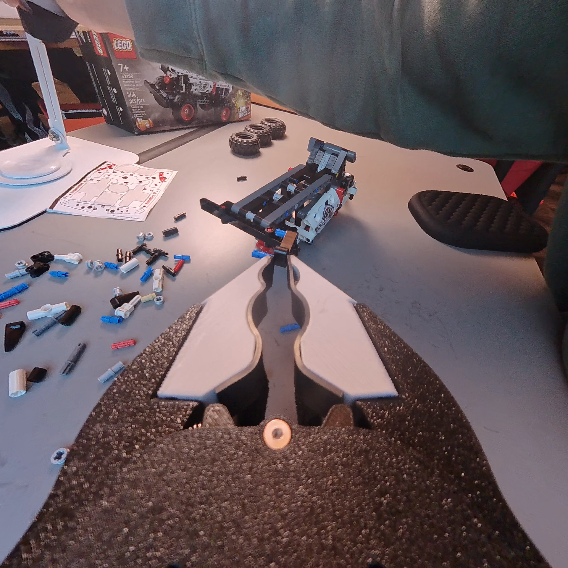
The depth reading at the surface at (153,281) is 220 millimeters.
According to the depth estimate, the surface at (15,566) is 39 millimeters from the camera.
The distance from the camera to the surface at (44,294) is 205 millimeters.
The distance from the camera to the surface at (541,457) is 165 millimeters.
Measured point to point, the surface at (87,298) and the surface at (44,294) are 35 millimeters apart.
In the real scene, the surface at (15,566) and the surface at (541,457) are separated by 266 millimeters, point to point.
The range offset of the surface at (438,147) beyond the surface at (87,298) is 49 millimeters.
